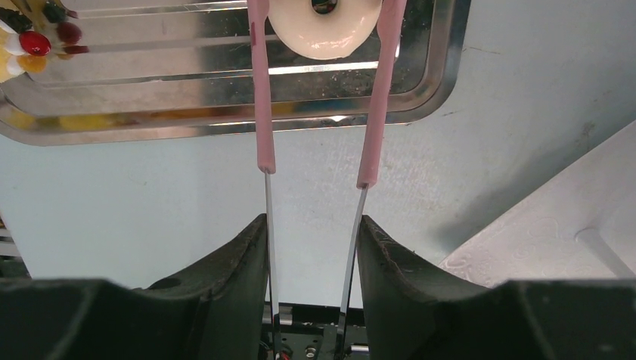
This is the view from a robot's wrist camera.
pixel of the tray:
x=187, y=111
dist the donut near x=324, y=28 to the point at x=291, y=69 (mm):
64
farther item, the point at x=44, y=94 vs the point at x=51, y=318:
point at x=44, y=94
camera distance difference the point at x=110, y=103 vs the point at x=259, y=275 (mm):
147
